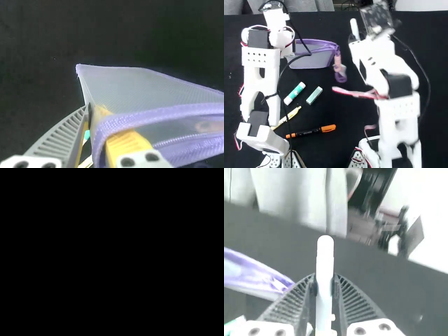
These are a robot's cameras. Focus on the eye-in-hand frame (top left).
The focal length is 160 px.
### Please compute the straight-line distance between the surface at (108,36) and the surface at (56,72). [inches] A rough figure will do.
5 inches

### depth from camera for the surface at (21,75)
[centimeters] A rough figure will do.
28 centimeters

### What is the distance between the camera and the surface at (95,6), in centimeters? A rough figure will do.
30 centimeters

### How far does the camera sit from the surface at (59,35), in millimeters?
288 millimeters

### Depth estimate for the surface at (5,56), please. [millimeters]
280 millimeters

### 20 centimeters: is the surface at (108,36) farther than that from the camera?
yes

